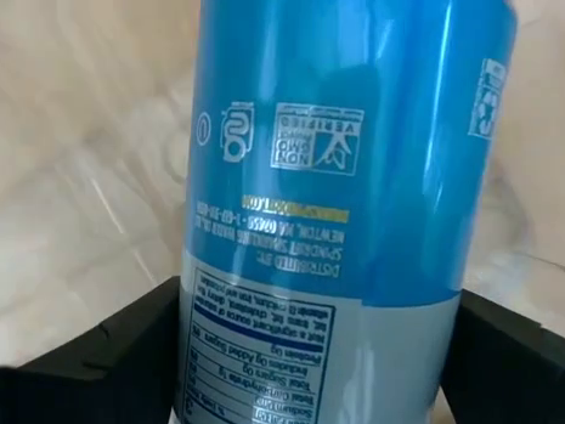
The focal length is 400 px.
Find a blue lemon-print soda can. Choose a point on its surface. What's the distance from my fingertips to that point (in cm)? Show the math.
Where the fingertips would meet: at (310, 287), depth: about 10.9 cm
Blue lemon-print soda can: at (350, 85), depth: about 6.1 cm
Ahead = object depth - fingertip depth = 6.1 - 10.9 = -4.8 cm
Right of the fingertips: about 0.2 cm
Down from the fingertips: about -3.9 cm
Distance = sqrt(ahead^2 + right^2 + down^2) = sqrt((-4.8)^2 + 0.2^2 + (-3.9)^2) = 6.2 cm
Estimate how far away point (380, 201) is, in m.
0.06
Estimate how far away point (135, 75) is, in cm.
15.5
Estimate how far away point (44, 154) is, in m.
0.16
